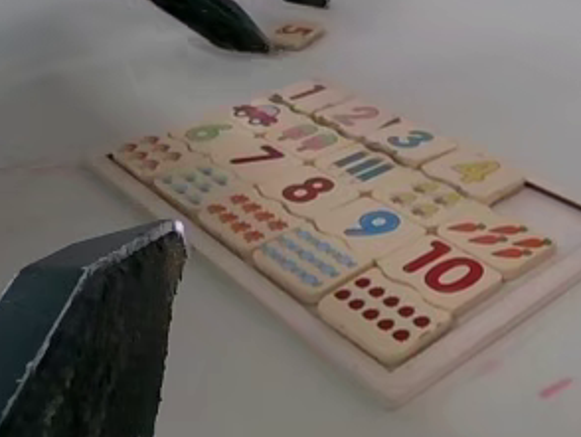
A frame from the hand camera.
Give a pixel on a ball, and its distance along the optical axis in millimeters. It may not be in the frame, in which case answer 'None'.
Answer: None
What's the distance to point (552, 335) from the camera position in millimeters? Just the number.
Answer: 225
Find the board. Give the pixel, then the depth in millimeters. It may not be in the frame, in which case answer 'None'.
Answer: (338, 248), 267 millimeters
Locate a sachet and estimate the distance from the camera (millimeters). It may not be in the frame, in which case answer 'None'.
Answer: None
